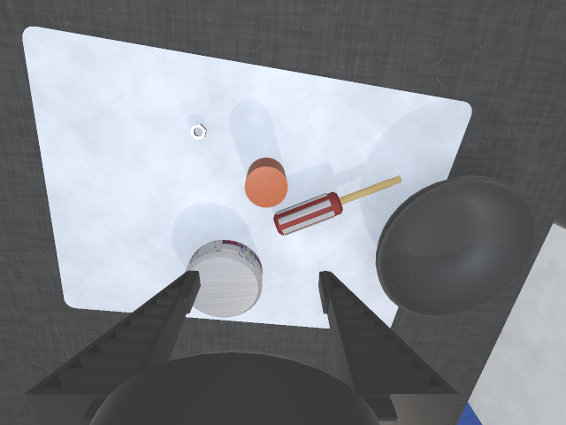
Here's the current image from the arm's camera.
1. Measure the nut seen at [194, 133] to the screwdriver seen at [321, 208], straight line. (in millimetres)
143 millimetres
2. Along the viewing direction, how far away is the point at [383, 173]? (in millimetres)
308 millimetres
3. which is deeper the can seen at [226, 278] or the cylinder seen at [266, 182]
The can
4. distance camera the screwdriver seen at [321, 208]
(in millimetres)
292 millimetres
5. Estimate depth: the nut seen at [194, 133]. (in millimetres)
277 millimetres
6. Where along the depth axis is the point at [31, 137], counting from the camera? (in millimetres)
277 millimetres
7. What's the distance to the point at [508, 119] from the camera position? (in millimetres)
294 millimetres
8. Work out how far the point at [289, 209] is from the camera's viewpoint. (in millimetres)
302 millimetres
